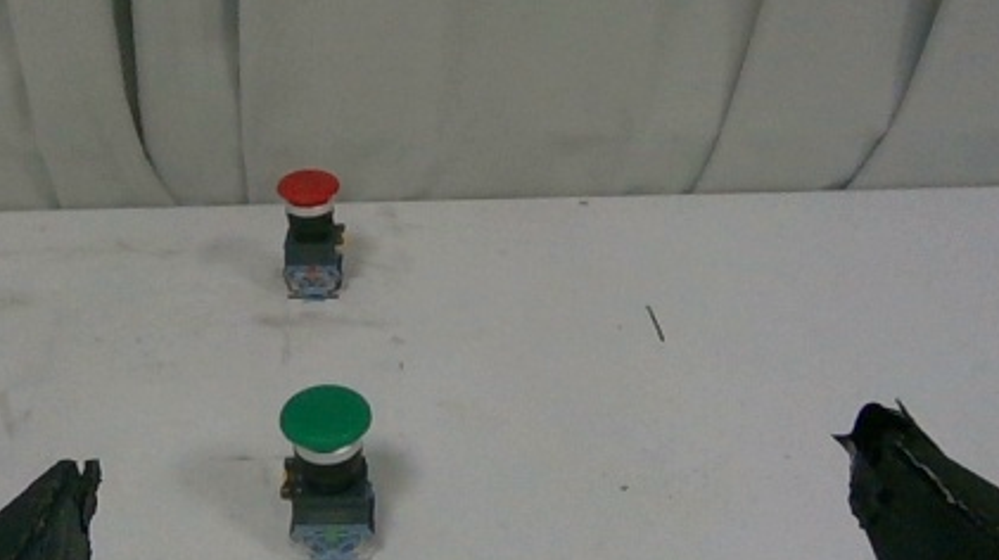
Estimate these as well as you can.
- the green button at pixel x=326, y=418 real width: 3.7 cm
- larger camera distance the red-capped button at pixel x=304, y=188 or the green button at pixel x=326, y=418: the red-capped button
